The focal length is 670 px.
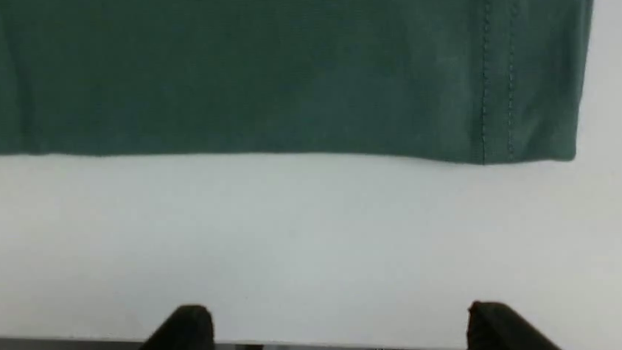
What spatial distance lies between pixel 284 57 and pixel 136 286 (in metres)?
0.09

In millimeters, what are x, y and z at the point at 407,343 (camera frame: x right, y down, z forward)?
(30, 52, 207)

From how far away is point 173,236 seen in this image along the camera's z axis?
20.0cm

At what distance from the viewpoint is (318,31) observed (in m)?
0.17

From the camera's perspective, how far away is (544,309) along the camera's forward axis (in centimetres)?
19.8

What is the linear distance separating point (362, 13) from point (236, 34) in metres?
0.03

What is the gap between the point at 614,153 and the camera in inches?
7.03

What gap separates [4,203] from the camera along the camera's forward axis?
201 mm

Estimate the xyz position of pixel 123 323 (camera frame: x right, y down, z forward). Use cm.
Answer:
(-6.0, 4.8, 21.4)

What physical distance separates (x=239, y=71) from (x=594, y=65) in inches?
3.59

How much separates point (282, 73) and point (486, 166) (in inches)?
2.41

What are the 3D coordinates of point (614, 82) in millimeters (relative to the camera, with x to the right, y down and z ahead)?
(78, -24, 171)

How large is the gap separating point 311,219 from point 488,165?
0.05 metres

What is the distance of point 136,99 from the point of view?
0.600ft

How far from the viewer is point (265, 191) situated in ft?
0.63

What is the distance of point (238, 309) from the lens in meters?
0.21

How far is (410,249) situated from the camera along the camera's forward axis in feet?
0.64

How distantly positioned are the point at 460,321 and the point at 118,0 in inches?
5.27
